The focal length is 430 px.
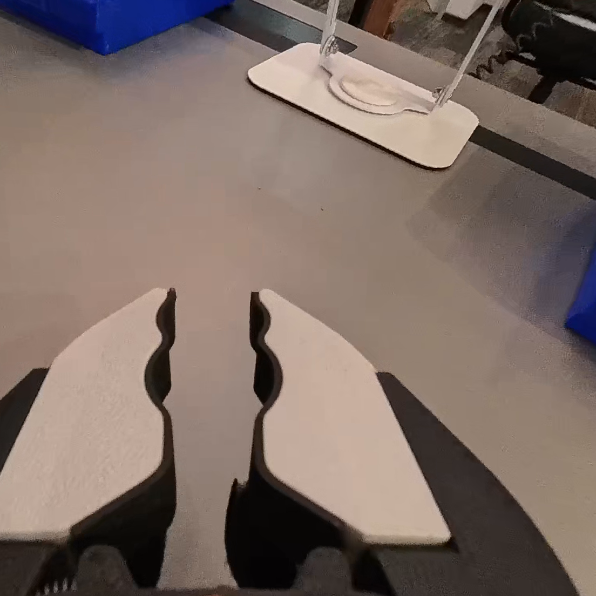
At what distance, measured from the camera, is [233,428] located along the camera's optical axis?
210 mm

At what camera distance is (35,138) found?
31.0cm

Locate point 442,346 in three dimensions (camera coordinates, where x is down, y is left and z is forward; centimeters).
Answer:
(3.2, -8.6, 29.3)

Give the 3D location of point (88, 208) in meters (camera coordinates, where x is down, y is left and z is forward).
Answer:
(-0.061, 0.144, 0.279)

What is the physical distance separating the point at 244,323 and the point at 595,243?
13.13 inches

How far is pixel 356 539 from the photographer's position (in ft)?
0.21

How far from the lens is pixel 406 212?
382mm

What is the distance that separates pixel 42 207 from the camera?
0.873ft

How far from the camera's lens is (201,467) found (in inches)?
7.58

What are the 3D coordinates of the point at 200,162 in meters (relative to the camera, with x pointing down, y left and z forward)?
(-0.109, 0.081, 0.349)

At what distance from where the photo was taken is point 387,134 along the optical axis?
17.97 inches

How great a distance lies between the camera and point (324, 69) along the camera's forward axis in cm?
52.3

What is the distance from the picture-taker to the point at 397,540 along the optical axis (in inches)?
2.55
